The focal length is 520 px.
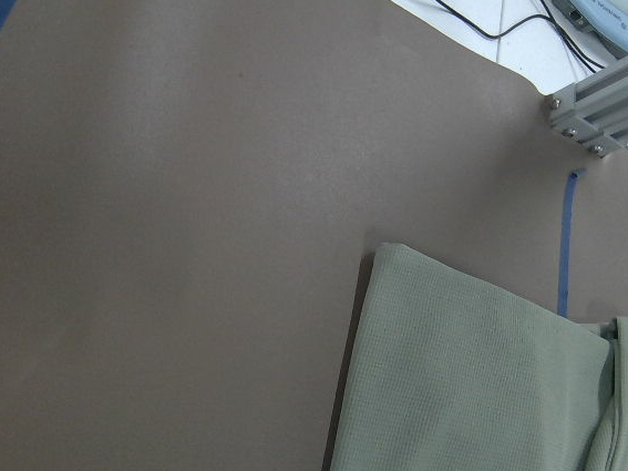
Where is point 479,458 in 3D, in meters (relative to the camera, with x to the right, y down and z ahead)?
(0.101, 0.136, 0.312)

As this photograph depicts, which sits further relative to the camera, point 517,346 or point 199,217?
point 517,346

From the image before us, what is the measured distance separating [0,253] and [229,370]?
0.386ft

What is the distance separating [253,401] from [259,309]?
4.7cm

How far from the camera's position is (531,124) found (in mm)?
416

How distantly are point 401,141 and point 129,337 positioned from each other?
21.3 cm

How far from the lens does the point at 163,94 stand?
0.277 meters

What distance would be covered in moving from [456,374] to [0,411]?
0.248 meters

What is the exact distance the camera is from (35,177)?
0.237 metres

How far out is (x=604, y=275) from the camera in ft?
1.371

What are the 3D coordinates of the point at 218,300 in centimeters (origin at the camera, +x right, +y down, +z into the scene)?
(-4.9, 3.4, 26.3)

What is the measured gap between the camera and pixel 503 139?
39.7 centimetres

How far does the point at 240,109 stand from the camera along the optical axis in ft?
0.975

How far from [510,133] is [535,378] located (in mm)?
183

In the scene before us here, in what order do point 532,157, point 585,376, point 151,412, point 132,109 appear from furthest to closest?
point 532,157 > point 585,376 > point 132,109 > point 151,412

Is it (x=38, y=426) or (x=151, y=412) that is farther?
(x=151, y=412)

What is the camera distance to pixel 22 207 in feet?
0.759

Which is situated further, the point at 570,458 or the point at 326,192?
the point at 570,458

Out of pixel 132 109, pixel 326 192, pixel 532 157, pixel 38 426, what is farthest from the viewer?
pixel 532 157

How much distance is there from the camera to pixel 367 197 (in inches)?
12.78

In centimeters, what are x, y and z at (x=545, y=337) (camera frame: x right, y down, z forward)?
(16.2, 7.1, 36.2)

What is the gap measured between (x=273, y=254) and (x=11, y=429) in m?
0.146

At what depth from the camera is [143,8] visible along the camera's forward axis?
284mm
